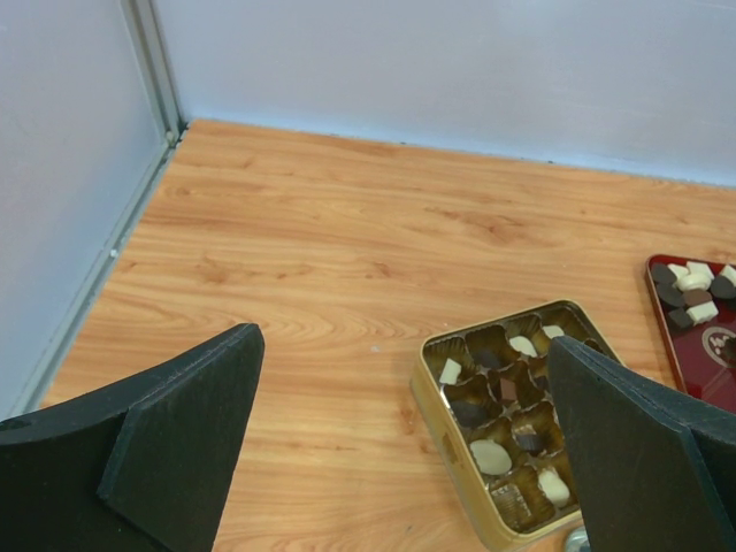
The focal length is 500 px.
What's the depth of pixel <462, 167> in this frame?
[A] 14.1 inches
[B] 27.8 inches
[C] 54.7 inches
B

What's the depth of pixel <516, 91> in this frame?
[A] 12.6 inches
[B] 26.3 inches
B

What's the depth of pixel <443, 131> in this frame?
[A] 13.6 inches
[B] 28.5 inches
B

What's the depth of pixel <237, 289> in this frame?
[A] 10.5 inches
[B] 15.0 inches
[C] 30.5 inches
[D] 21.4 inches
D

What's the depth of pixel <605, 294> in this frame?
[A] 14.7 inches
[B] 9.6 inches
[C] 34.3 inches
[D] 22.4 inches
D

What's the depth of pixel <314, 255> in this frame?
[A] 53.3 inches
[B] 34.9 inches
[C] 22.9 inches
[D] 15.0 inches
C

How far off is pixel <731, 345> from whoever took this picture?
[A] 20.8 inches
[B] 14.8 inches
A

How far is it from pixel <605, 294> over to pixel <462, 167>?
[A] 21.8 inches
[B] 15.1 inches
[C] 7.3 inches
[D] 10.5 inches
D

